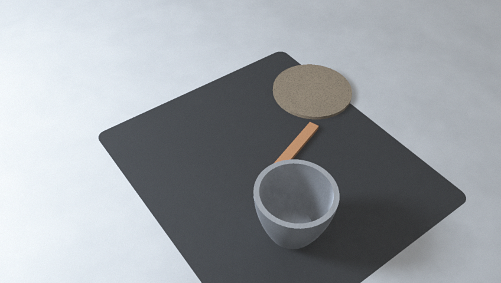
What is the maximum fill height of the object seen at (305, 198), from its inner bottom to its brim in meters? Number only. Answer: 0.050
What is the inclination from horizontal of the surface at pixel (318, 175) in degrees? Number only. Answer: 86
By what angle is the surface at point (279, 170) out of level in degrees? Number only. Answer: 86
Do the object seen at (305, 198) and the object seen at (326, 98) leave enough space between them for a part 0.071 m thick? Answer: yes
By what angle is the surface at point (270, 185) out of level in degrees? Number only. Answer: 79
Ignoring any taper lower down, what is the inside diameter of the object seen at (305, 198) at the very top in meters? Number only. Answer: 0.060
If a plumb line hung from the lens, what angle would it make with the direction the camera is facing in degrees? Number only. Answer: 43
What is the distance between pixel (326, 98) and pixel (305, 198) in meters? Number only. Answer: 0.151
